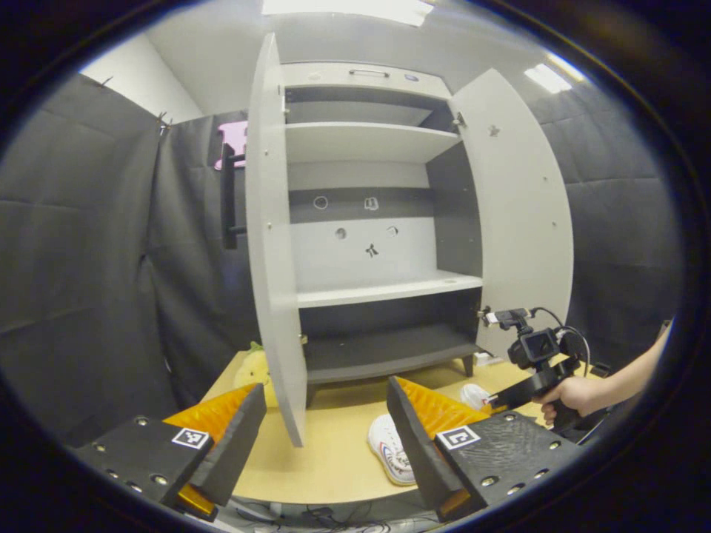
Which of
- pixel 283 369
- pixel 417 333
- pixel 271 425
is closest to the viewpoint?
pixel 283 369

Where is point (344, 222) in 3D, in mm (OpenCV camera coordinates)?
(-32, -157, 731)

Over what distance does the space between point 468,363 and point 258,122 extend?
796 mm

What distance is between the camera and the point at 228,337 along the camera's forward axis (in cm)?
76.8

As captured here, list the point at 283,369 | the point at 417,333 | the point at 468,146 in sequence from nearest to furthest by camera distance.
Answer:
1. the point at 283,369
2. the point at 468,146
3. the point at 417,333

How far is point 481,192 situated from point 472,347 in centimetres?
47.3

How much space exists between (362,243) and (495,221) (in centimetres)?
41.3

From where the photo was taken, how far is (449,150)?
2.052 ft

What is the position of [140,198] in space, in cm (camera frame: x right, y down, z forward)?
(-87.1, -33.2, 62.8)

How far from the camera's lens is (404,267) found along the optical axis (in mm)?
783

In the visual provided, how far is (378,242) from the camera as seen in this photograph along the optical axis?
29.89 inches

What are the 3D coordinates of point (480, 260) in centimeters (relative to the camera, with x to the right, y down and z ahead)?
(34.5, -1.8, 58.7)

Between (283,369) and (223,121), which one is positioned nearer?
(283,369)

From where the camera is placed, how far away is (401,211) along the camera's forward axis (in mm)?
761

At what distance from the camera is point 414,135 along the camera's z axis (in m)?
0.55

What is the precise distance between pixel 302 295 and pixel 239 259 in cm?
36.9

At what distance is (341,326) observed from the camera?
772mm

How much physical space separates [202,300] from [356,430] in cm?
71.6

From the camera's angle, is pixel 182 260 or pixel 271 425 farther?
pixel 182 260

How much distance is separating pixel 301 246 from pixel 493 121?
70.3 centimetres

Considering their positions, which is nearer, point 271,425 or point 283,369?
point 283,369

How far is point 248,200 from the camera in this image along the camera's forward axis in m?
0.21

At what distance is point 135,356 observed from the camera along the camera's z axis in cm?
57.4
